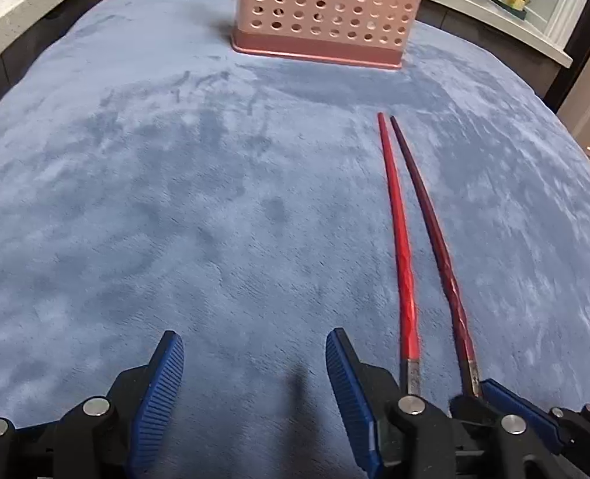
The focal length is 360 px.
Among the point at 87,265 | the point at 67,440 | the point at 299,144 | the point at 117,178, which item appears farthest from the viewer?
the point at 299,144

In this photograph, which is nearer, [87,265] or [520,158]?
[87,265]

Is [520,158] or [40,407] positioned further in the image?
[520,158]

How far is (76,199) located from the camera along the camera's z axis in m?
0.171

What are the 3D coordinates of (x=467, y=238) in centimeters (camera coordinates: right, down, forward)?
(11.5, -0.1, 22.0)

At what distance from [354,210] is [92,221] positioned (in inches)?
5.81

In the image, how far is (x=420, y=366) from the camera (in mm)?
162

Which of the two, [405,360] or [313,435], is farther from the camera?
[405,360]

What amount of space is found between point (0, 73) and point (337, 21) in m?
0.372

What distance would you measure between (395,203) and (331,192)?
0.041m

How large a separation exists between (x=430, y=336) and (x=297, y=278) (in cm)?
7.6

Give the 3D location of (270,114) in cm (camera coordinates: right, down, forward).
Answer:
(-1.7, -9.1, 25.0)

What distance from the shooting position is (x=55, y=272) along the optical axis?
147mm

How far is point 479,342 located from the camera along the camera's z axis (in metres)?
0.177

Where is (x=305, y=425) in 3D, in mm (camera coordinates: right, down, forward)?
(6, 78, 137)

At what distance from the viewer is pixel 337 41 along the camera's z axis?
1.037 ft

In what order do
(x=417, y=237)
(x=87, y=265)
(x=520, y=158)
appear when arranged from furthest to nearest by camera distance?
1. (x=520, y=158)
2. (x=417, y=237)
3. (x=87, y=265)

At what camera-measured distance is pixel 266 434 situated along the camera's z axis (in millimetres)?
132

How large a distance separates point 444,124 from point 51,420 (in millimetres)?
351

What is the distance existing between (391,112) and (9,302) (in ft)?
0.996

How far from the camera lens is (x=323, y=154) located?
0.235m

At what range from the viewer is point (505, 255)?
8.65 inches

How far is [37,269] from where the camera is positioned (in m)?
0.145
